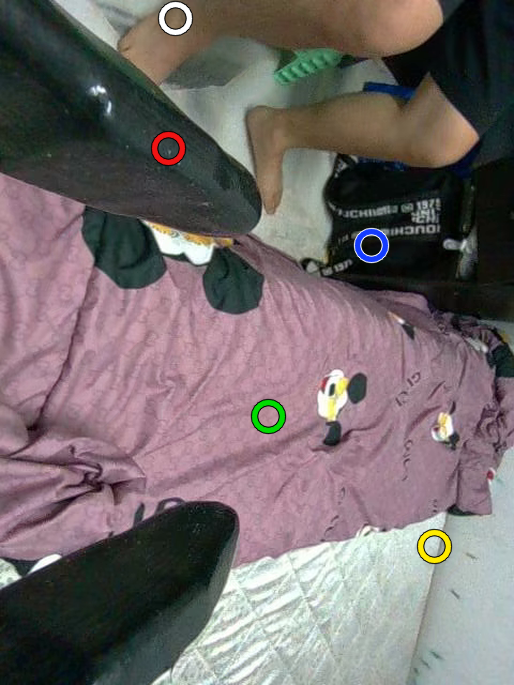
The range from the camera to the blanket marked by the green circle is 599 millimeters.
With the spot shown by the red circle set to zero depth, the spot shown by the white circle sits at 689 millimeters.
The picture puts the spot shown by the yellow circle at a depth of 1239 millimeters.
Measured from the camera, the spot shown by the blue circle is 1176 millimeters away.
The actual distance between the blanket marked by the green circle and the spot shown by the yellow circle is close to 939 millimeters.
